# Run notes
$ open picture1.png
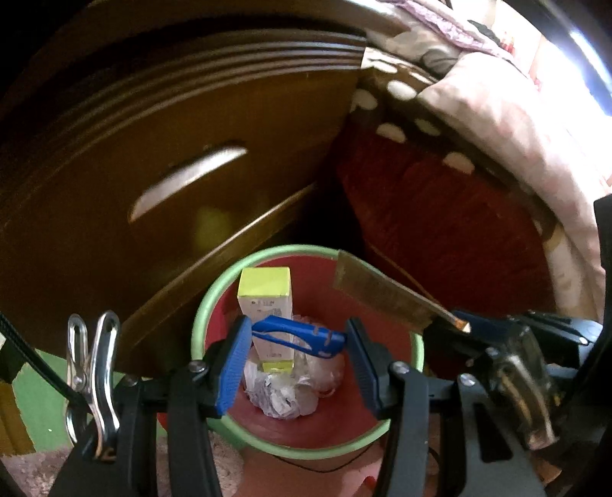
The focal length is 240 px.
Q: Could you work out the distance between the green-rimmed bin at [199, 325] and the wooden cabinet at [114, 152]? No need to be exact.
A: 18 centimetres
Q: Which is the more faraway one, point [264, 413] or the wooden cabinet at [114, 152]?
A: Point [264, 413]
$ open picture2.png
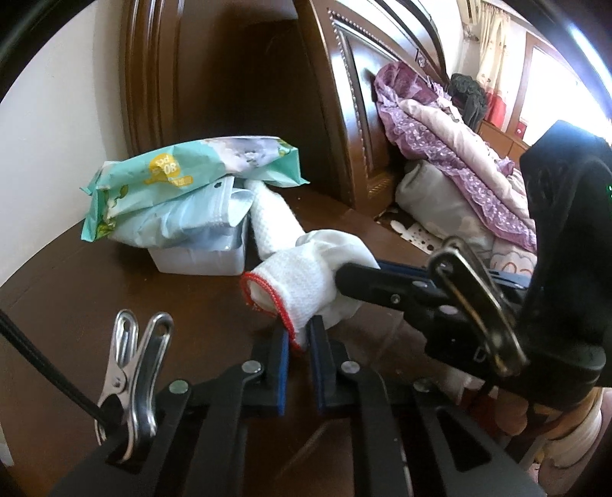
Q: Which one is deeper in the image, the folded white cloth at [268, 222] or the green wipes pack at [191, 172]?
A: The folded white cloth
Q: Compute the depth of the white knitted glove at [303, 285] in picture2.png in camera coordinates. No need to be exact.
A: 12 centimetres
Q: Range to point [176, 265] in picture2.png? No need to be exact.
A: 16 centimetres
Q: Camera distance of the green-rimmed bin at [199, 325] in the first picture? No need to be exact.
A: 21 centimetres
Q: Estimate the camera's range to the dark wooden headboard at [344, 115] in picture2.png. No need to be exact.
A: 22 centimetres
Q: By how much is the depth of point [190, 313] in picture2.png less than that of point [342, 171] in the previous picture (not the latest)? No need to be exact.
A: 15 centimetres
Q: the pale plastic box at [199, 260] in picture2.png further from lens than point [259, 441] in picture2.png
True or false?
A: True
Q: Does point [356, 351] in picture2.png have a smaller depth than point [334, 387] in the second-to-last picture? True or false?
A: True
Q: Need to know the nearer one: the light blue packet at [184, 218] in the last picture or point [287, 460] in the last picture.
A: Point [287, 460] in the last picture
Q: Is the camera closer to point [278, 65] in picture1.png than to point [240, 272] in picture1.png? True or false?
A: True
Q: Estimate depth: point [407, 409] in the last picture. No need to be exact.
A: 6 centimetres
